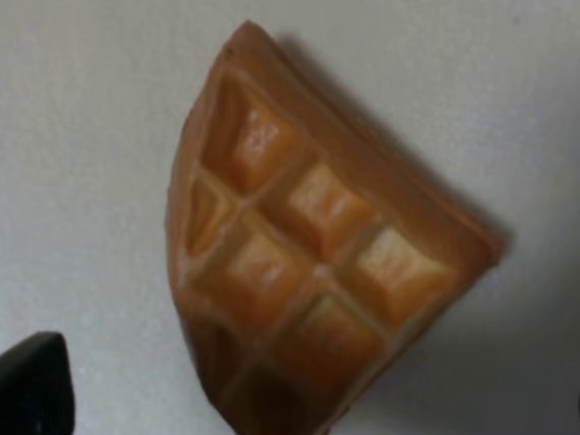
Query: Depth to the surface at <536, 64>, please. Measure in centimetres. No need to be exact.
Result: 16
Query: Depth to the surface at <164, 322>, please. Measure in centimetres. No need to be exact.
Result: 18
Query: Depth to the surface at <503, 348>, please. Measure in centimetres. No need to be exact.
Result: 17
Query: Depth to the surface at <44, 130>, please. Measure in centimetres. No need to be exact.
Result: 18
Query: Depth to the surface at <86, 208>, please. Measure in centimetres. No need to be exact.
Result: 18
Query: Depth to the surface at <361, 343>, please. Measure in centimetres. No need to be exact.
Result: 15
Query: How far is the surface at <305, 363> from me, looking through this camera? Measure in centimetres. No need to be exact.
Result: 15
